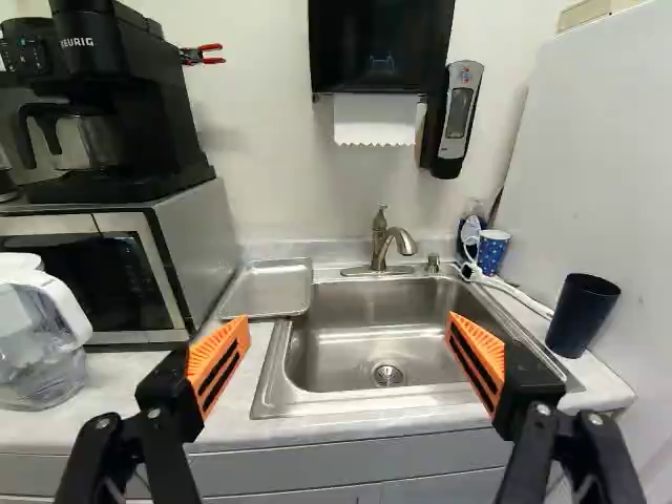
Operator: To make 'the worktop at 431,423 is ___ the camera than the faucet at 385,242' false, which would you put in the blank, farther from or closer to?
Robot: Farther from
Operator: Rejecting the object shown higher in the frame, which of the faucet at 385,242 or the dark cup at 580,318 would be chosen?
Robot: The dark cup
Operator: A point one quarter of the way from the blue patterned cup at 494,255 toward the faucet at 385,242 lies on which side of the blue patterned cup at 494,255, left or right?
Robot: Left
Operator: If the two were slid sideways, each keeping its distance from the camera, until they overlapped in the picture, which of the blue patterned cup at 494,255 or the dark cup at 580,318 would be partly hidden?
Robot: The blue patterned cup
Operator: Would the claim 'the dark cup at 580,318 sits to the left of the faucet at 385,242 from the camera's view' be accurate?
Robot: No
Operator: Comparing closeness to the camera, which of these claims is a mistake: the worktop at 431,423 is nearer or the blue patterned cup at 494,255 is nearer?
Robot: The blue patterned cup is nearer
